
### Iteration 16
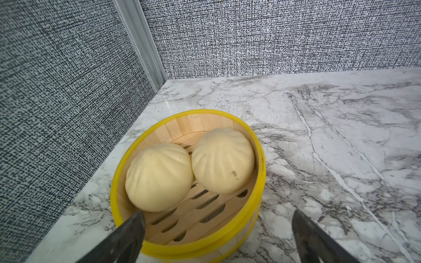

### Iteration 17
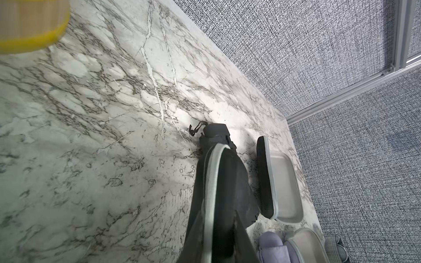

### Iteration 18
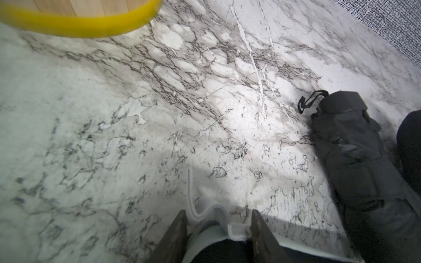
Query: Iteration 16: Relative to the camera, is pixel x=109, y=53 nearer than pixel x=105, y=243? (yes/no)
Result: No

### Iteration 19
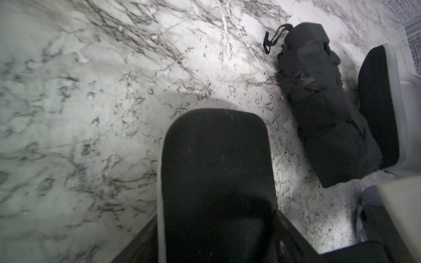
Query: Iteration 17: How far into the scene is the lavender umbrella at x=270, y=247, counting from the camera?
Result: Approx. 249 mm
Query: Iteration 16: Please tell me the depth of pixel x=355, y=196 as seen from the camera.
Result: Approx. 167 mm
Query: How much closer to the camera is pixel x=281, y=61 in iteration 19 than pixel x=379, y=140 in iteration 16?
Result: 47 mm
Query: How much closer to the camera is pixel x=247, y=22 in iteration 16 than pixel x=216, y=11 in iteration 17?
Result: 81 mm
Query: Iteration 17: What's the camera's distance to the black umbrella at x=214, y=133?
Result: Approx. 241 mm
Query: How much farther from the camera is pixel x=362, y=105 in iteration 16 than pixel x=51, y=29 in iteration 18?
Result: 164 mm
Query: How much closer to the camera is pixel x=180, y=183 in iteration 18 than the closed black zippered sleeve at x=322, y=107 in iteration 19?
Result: 36 mm
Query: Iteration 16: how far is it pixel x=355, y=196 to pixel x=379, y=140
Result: Approx. 107 mm
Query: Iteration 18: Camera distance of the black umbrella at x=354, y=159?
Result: Approx. 134 mm
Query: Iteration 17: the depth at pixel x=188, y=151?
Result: Approx. 238 mm
